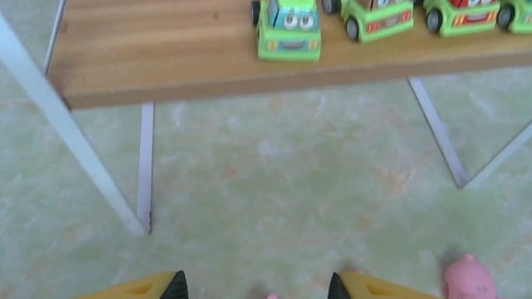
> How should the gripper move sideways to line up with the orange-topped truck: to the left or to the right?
right
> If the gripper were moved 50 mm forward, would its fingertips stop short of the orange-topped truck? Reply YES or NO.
YES
